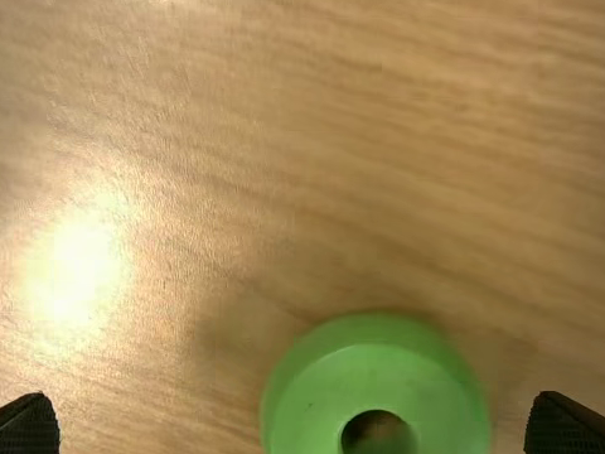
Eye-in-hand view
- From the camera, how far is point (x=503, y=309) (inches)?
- The camera is 4.8 in from point (x=503, y=309).
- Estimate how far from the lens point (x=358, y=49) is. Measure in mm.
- Around 119 mm.
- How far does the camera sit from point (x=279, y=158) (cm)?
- The depth is 12.2 cm.
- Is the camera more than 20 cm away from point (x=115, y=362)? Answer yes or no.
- no
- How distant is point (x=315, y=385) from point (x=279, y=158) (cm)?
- Best guess: 5.5 cm.
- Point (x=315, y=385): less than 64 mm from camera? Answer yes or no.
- no
